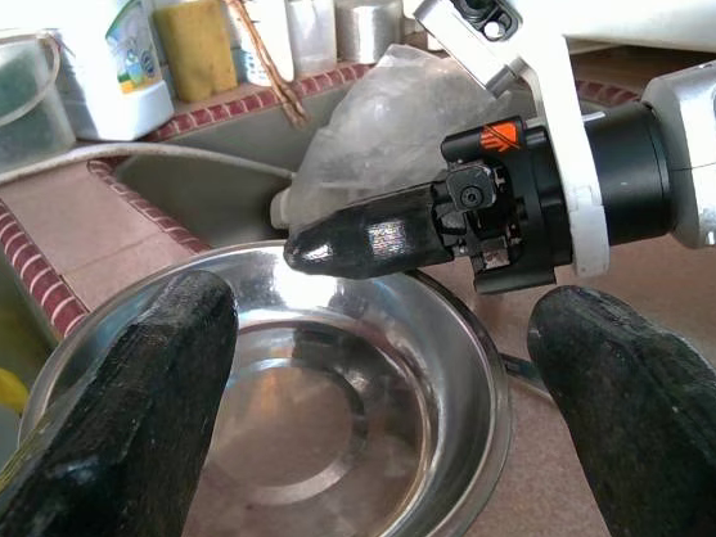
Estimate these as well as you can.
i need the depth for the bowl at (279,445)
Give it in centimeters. Approximately 18.1 cm.
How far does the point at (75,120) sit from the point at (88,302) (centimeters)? Approximately 25.7 cm.
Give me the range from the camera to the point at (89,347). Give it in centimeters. Approximately 17.1 cm.
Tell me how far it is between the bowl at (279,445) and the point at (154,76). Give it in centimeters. Approximately 39.1 cm.
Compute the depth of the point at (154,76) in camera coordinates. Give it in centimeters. Approximately 45.4 cm.
